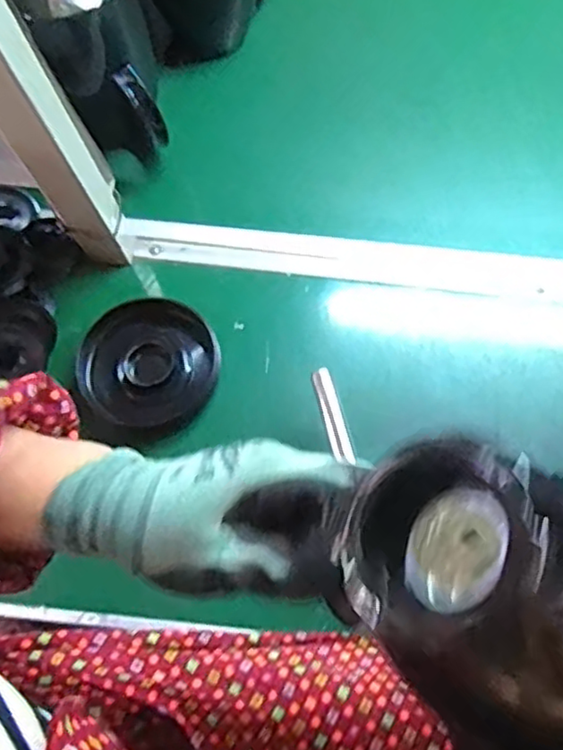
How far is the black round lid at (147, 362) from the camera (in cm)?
58.6
